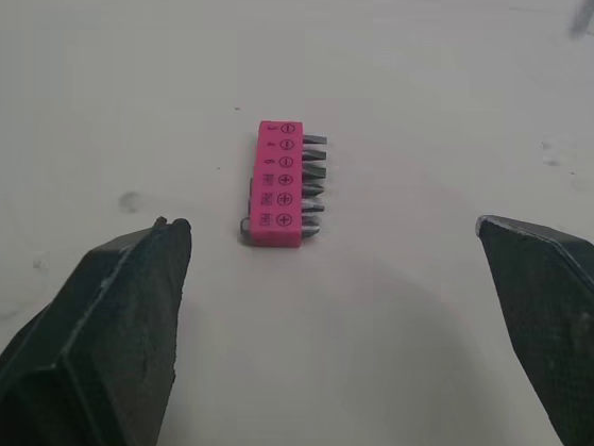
Where along the depth axis is the surface at (x=550, y=344), counting from the camera?
Options: 4.2 centimetres | 6.9 centimetres
=> 6.9 centimetres
The surface at (x=353, y=348) and the pink bit holder at (x=278, y=186): which is further from the camera?
Options: the surface at (x=353, y=348) | the pink bit holder at (x=278, y=186)
=> the pink bit holder at (x=278, y=186)
Compare the depth of the surface at (x=360, y=356) and the surface at (x=158, y=227). Which is farther?
Options: the surface at (x=158, y=227) | the surface at (x=360, y=356)
=> the surface at (x=360, y=356)
Find the depth of the surface at (x=535, y=297).
Options: 15.7 centimetres | 7.4 centimetres | 10.8 centimetres
=> 7.4 centimetres
what is distance of the surface at (x=509, y=259) to the camera
Options: 15.5 centimetres | 8.3 centimetres
=> 8.3 centimetres
